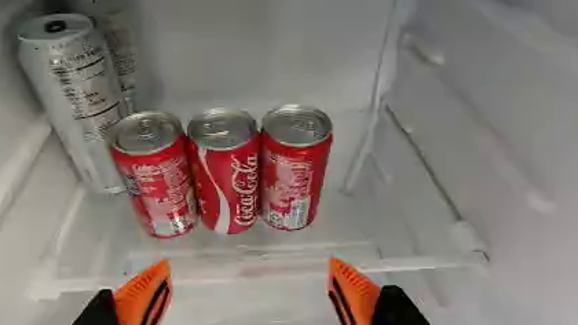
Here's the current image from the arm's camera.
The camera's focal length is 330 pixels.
The real-world width of the red can located at (223, 135) is close to 5.3 cm.
The red can located at (223, 135) sits 25.0 cm from the camera.
The longest side of the red can located at (223, 135) is approximately 10.8 cm.
